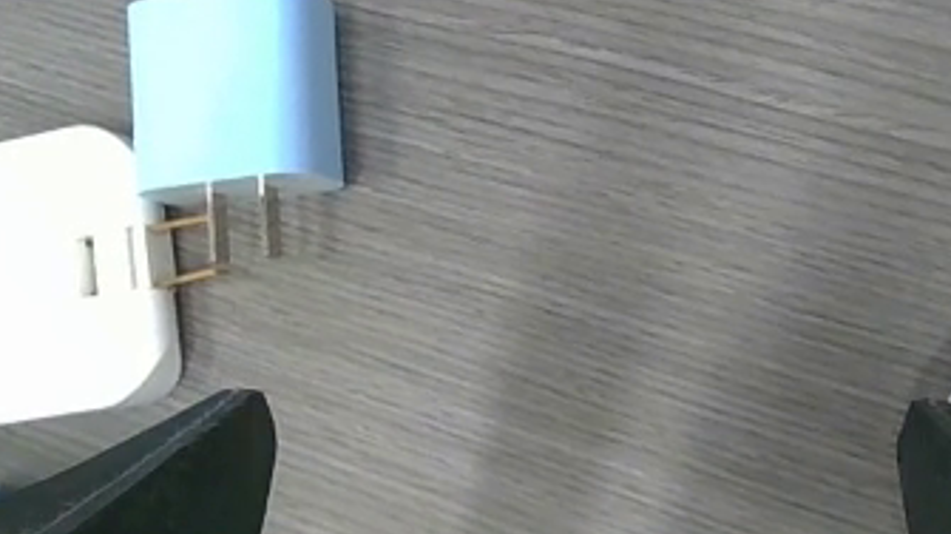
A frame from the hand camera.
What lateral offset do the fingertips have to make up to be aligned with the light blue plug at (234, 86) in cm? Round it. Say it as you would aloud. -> Seven centimetres left
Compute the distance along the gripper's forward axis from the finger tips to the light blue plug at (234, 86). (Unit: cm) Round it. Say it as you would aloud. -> Ten centimetres
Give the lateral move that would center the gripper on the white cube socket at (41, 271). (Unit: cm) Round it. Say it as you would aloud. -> Twelve centimetres left
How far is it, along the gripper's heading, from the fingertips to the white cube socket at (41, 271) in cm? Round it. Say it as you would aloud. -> Eight centimetres
